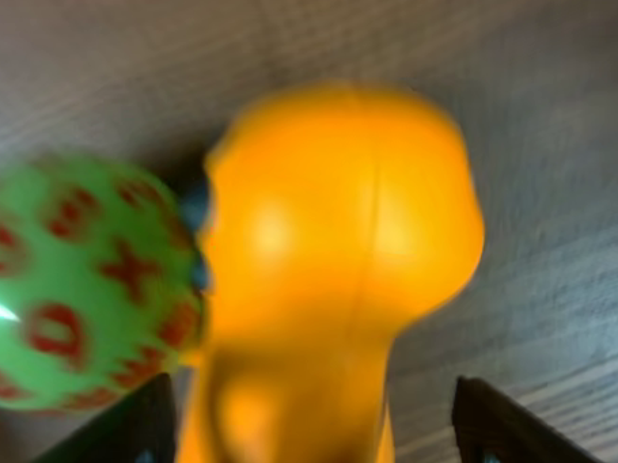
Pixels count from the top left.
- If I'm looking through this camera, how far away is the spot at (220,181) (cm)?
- 9 cm
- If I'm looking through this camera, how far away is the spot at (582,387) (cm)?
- 15 cm
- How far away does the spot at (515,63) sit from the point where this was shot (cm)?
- 14 cm
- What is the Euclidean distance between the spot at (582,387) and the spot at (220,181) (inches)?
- 6 in
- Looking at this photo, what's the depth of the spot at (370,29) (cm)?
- 14 cm
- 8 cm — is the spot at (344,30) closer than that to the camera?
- no
